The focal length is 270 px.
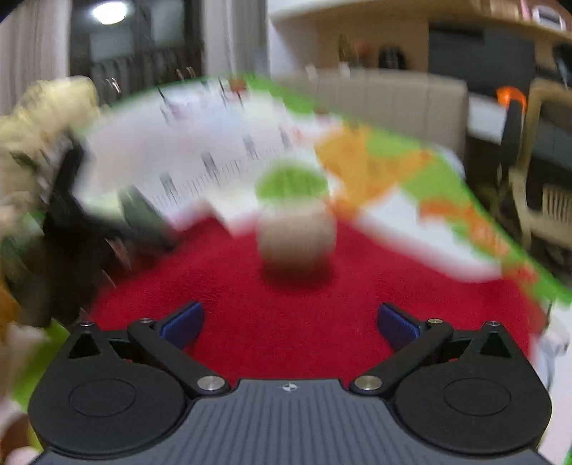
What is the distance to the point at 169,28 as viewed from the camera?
1.744 metres

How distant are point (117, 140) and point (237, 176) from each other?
0.303 meters

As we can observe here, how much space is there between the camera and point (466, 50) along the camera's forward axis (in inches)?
38.35

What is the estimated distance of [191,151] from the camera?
52.9 centimetres

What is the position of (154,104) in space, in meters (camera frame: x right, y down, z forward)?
(-0.324, -0.329, 0.514)

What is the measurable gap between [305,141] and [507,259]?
521 millimetres

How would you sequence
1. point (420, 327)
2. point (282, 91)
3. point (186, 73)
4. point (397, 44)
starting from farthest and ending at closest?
1. point (186, 73)
2. point (397, 44)
3. point (282, 91)
4. point (420, 327)

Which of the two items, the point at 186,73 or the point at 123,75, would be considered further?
the point at 186,73

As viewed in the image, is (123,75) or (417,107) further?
(123,75)

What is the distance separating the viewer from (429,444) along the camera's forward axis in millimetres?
35

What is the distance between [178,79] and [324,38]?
1.417m

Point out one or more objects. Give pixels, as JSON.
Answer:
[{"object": "red garment", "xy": [286, 311]}, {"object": "yellowish soft toy", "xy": [39, 118]}, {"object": "pompom", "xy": [296, 237]}]

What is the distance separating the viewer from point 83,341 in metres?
0.065

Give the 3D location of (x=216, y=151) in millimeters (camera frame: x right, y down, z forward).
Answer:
(-162, -196, 542)

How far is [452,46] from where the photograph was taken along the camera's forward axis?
1024 mm

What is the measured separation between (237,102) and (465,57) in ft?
4.589

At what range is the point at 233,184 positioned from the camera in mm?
532

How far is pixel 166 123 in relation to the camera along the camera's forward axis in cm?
51.8
